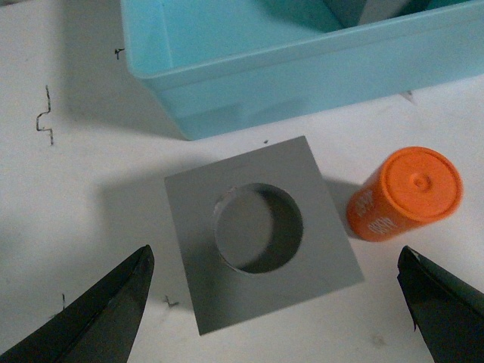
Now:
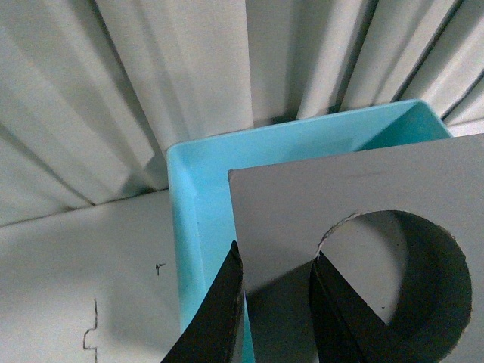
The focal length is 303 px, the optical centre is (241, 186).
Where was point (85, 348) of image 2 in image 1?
[38, 130]
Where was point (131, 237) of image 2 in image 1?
[84, 24]
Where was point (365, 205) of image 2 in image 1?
moved
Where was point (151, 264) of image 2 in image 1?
[110, 49]
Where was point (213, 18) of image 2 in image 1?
out of view
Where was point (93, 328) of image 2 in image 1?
[46, 112]
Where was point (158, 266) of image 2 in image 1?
[117, 51]
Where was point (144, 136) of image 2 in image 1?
out of view
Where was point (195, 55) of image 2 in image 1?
out of view
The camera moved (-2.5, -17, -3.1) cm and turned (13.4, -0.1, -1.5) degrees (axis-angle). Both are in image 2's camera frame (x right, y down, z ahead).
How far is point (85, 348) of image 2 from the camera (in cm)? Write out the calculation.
Same point in image 1: (38, 130)
Lens distortion: small
Corrected for the turn = (38, 130) rotated by (-13.4, 0.1, 1.5) degrees = (43, 196)
Disparity in y = 196 - 348 = -152 px
Pixels from centre = 196 - 186 = 10 px
Depth = (focal length × move down - pixels from centre × move ahead) / disparity = (303 × (-17) - 10 × (-3.1)) / (-152) = (-5151 - (-31)) / (-152) = -5120 / (-152) = 33.7 cm
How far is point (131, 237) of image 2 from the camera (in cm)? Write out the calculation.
Same point in image 1: (84, 24)
Lens distortion: small
Corrected for the turn = (84, 24) rotated by (-13.4, 0.1, 1.5) degrees = (102, 103)
Disparity in y = 103 - 237 = -134 px
Pixels from centre = 103 - 186 = -83 px
Depth = (focal length × move down - pixels from centre × move ahead) / disparity = (303 × (-17) - (-83) × (-3.1)) / (-134) = (-5151 - 257.3) / (-134) = -5408.3 / (-134) = 40.4 cm
